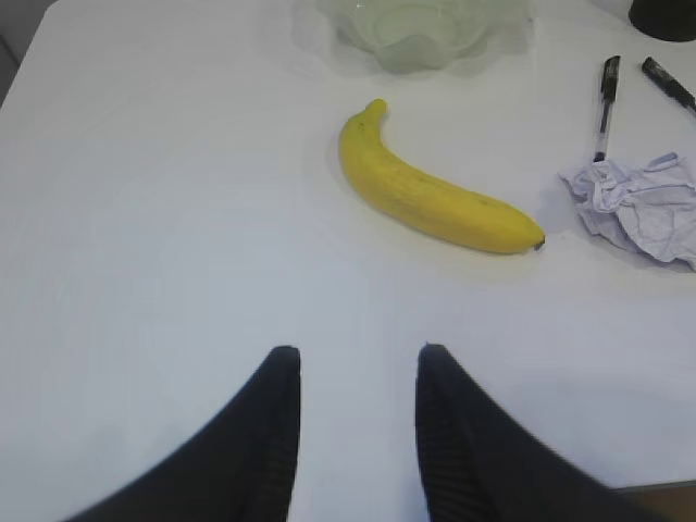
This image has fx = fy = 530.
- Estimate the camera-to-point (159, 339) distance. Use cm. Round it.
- 37 cm.
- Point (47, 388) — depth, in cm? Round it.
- 35 cm.
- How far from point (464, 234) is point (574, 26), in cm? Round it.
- 33 cm.
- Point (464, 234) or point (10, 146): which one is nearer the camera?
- Point (464, 234).
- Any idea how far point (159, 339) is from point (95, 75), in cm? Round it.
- 31 cm.
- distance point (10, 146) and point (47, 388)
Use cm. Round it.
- 25 cm.
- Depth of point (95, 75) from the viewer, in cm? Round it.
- 54 cm.
